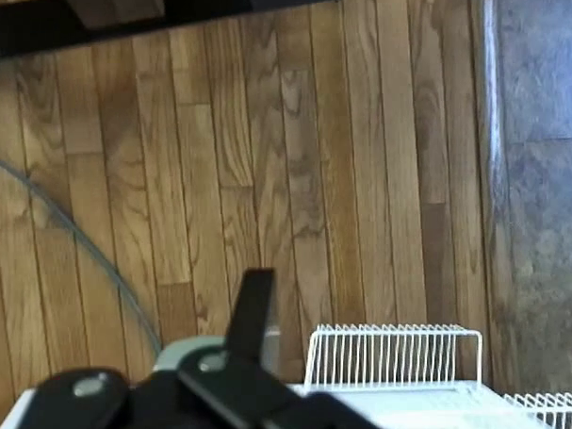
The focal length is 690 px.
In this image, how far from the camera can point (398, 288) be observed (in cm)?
117.3

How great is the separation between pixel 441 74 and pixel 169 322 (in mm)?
611

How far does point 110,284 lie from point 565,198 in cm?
77.0

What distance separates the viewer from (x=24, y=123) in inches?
42.79

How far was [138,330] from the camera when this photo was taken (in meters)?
1.150

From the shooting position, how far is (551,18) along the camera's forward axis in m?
1.114

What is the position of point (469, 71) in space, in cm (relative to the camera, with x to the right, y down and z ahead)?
(31.1, -24.2, 114.8)

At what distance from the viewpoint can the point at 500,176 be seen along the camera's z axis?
1.135m

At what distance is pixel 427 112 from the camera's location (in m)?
1.149

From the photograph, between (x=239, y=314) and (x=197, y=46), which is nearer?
(x=239, y=314)

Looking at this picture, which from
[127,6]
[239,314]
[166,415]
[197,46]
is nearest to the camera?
[166,415]

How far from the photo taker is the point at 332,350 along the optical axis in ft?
3.762

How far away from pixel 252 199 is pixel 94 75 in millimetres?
308

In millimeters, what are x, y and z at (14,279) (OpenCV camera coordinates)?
(-424, 102, 1122)

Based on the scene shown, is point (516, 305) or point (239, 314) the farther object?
point (516, 305)

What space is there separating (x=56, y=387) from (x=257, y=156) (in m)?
1.028

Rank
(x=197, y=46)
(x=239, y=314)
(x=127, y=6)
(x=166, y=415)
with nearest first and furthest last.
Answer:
(x=166, y=415) → (x=239, y=314) → (x=127, y=6) → (x=197, y=46)

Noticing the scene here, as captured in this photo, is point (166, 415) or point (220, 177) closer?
point (166, 415)

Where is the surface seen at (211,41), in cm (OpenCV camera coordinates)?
(-11.6, -27.3, 110.3)

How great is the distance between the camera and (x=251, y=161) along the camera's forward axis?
3.709 feet

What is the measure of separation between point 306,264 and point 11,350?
486 millimetres

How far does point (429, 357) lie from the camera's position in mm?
1167

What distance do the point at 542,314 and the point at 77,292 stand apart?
0.775 meters
